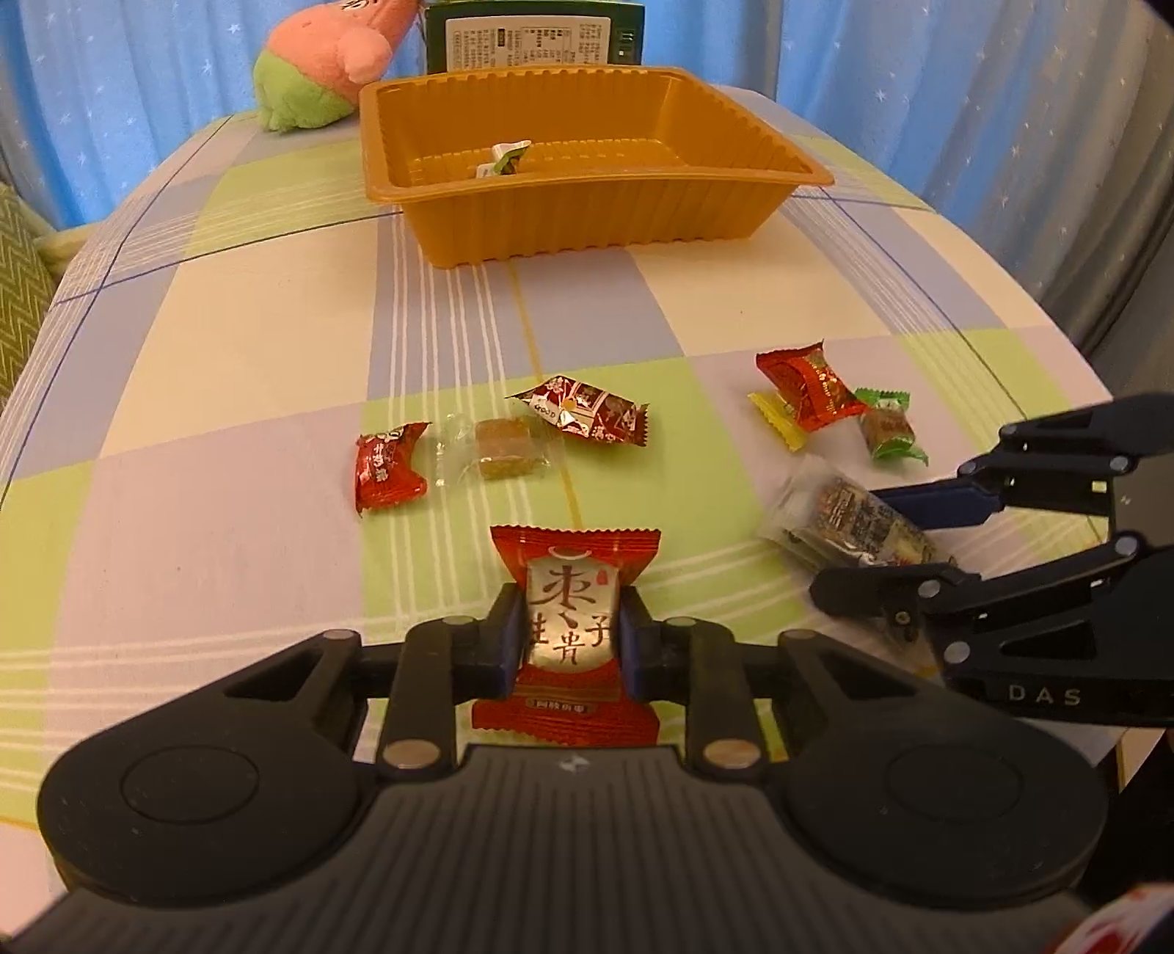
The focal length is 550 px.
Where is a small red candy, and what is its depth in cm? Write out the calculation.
Location: (388, 466)
Opposite edges: (390, 431), (390, 508)
Span in pixels = 508 - 431 = 77 px
Actual span: about 2.7 cm
Distance = focal length * actual span / span in pixels = 550 * 2.7 / 77 = 19.3 cm
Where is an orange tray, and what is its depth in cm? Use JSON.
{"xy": [587, 219], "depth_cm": 27.8}
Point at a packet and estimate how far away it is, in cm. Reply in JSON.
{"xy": [843, 521], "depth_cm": 17.6}
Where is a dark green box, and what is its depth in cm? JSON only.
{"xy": [535, 32], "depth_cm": 38.0}
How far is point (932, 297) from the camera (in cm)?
32.2
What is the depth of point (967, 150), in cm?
70.2
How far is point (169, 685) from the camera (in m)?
0.141
